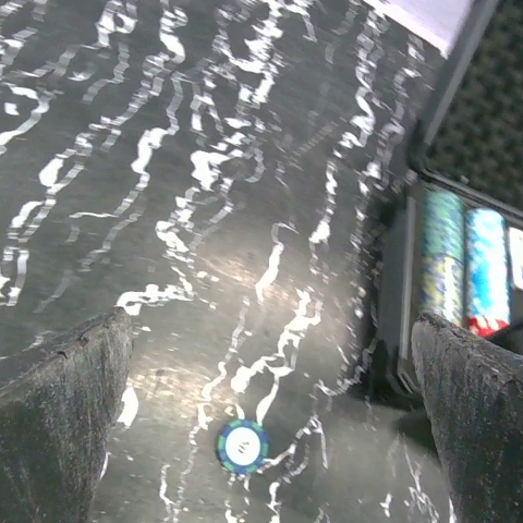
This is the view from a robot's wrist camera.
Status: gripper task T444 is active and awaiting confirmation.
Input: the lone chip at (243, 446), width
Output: 4.1 centimetres
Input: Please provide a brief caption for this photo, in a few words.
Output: Gripper above a poker chip and open case
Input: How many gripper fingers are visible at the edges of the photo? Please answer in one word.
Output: Two
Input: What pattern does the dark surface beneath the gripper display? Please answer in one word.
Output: Marbled
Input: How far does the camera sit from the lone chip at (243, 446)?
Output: 36.0 centimetres
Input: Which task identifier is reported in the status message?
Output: The reported task identifier is T444.
